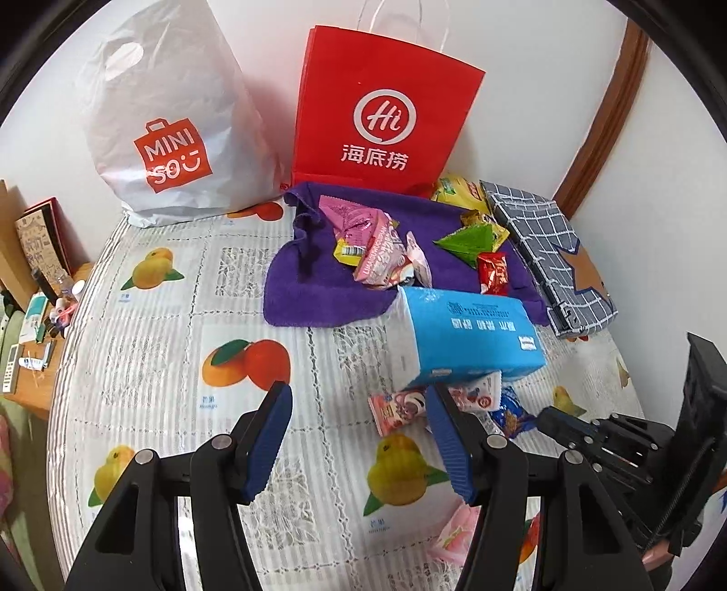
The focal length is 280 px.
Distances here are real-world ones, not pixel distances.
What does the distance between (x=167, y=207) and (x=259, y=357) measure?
0.253 meters

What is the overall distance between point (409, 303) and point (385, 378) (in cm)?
7.4

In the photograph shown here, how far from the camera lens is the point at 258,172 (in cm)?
32.6

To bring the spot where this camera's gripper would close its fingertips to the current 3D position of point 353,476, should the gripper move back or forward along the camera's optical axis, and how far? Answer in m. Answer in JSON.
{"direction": "forward", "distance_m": 0.068}

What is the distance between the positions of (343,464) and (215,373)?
13.6cm

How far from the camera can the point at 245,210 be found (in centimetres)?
36.0

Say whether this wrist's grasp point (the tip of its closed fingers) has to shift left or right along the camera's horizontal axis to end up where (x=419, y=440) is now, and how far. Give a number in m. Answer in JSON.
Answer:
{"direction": "right", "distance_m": 0.054}

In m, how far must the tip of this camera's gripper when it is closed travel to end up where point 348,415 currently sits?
0.112

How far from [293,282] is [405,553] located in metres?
0.261

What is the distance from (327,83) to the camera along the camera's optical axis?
0.251 metres

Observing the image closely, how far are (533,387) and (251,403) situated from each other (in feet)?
1.033

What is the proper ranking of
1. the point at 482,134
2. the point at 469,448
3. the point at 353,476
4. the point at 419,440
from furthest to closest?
1. the point at 482,134
2. the point at 419,440
3. the point at 353,476
4. the point at 469,448

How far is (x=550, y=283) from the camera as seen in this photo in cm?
35.3

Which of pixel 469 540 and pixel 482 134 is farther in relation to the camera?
pixel 482 134

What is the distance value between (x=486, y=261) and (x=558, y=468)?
1.082 ft

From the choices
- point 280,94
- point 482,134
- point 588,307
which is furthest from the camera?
point 482,134

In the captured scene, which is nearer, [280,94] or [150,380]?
[150,380]

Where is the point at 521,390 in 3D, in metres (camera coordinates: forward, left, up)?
(0.282, -0.194, -0.088)

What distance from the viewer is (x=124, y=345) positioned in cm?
20.8

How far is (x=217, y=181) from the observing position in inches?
11.39

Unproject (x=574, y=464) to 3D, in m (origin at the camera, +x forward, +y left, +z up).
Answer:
(0.056, -0.065, -0.045)

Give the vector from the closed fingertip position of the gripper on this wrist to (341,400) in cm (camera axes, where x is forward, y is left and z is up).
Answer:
(10.7, 1.4, -3.9)

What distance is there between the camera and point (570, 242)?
0.473 meters

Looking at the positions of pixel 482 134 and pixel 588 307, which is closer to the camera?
pixel 588 307

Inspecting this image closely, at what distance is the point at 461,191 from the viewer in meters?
0.451

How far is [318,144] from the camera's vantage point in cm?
32.6

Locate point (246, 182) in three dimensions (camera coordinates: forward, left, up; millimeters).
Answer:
(320, 149, 178)
